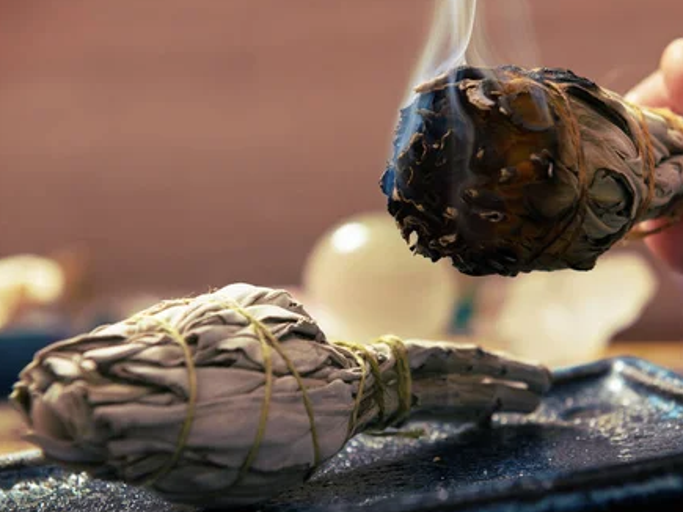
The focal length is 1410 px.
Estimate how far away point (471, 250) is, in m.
0.277
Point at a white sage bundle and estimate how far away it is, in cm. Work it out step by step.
Position in the image: (242, 393)
Opposite edges: (21, 407), (548, 379)
Size in the image = sqrt((548 - 21)^2 + (407 - 379)^2) = 528 px
Actual size ≈ 10.0 cm
Depth = focal length * actual size / size in the image = 1410 * 10.0 / 528 = 26.7 cm
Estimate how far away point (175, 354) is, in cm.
26.4
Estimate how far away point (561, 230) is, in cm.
27.7
